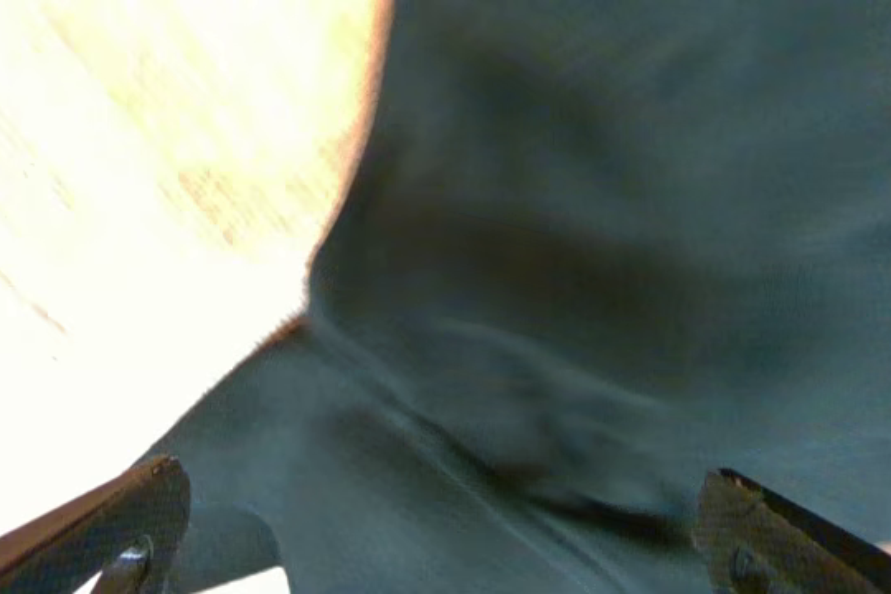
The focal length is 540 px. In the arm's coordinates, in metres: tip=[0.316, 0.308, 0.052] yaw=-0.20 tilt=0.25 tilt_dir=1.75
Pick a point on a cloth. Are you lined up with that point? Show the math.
Cloth: at (639, 286)
Where the gripper would land: (463, 364)
Error right in the image ≈ 0.049 m
Error up in the image ≈ 0.024 m
Image right, in the arm's axes = (cos(yaw), sin(yaw)) = (cos(-0.20), sin(-0.20)) = (0.980, -0.199)
Image up, in the arm's axes = (-sin(yaw), cos(yaw)) = (0.199, 0.980)
Move = error right × image right + error up × image up = 0.049 × (0.980, -0.199) + 0.024 × (0.199, 0.980) = (0.053, 0.014) m
Target = tip + move = (0.316, 0.308) + (0.053, 0.014) = (0.369, 0.322) m
Distance to move = √(0.053² + 0.014²) = 0.055 m
Lined up (within 0.02 m)? 0.055 ≥ 0.02, so no
